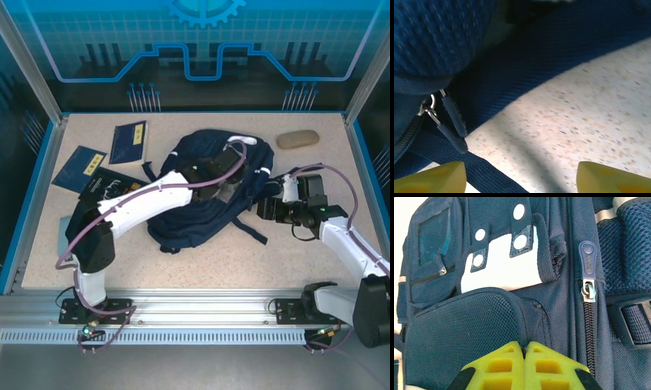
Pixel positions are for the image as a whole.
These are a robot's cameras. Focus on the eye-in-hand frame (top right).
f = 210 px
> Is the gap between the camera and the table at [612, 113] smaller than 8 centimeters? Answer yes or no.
No.
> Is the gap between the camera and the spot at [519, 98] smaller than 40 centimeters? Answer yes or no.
Yes.
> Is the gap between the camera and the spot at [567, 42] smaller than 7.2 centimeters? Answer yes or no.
No.
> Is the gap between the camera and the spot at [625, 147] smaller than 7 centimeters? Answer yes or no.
No.
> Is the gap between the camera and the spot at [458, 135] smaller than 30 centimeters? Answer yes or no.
Yes.
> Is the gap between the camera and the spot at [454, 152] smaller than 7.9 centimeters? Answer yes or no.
No.
